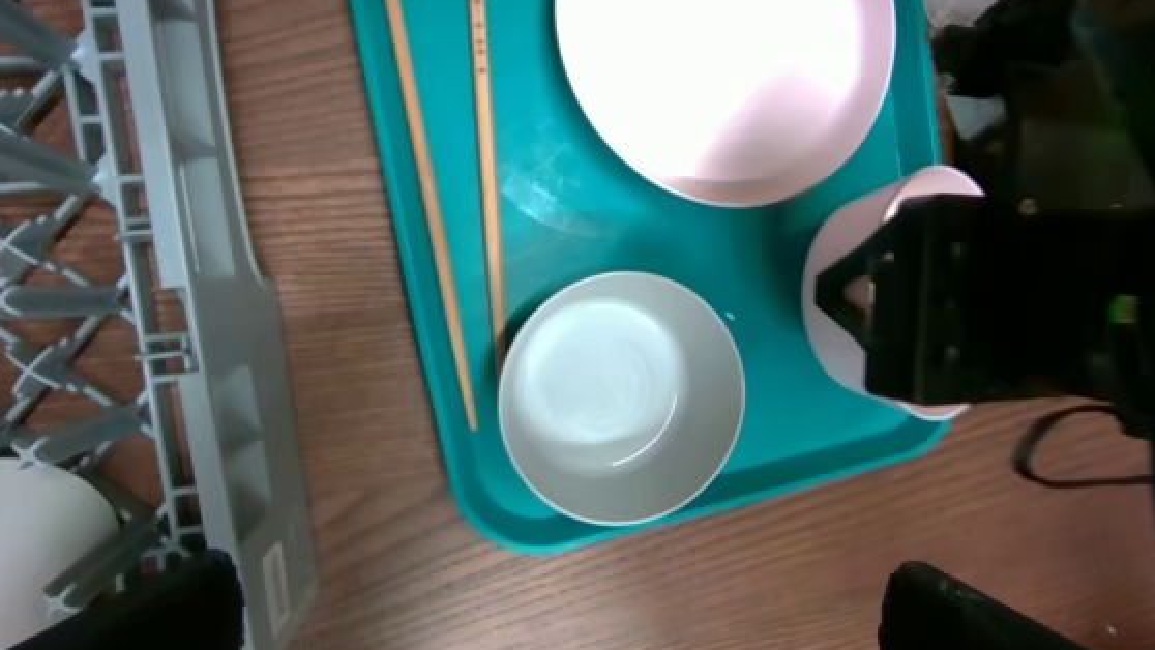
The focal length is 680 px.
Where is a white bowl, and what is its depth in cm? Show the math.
Location: (619, 388)
Endpoints: (622, 274), (622, 524)
Size in the image = 524 - 274 = 250 px
True size ≈ 12.2 cm
Depth = focal length × true size / size in the image = 680 × 12.2 / 250 = 33.2 cm
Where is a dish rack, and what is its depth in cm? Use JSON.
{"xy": [92, 69], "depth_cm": 28.5}
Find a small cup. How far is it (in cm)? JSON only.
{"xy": [822, 330], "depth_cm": 30.5}
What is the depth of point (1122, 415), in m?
0.181
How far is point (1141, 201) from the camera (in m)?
0.178
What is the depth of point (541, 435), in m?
0.351
